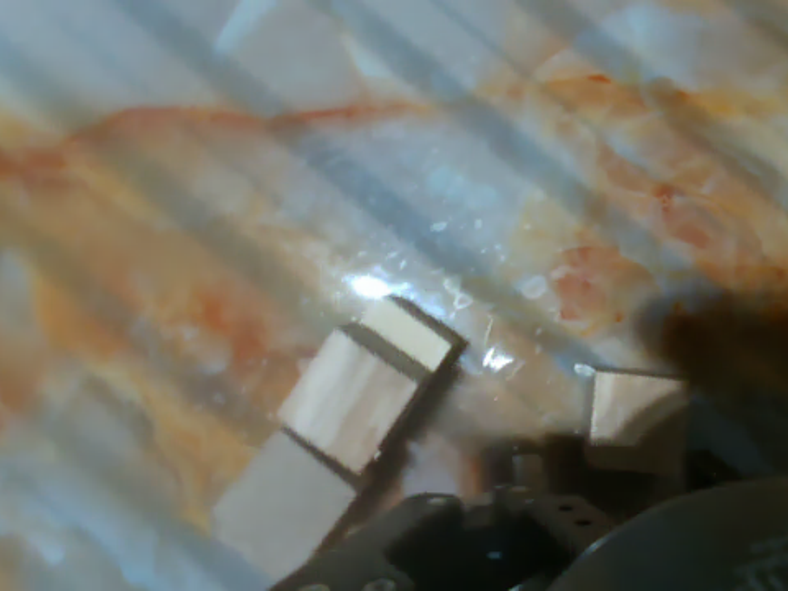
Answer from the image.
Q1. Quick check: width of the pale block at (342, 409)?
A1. 2.9 centimeters

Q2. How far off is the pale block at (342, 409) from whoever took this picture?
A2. 20.7 centimeters

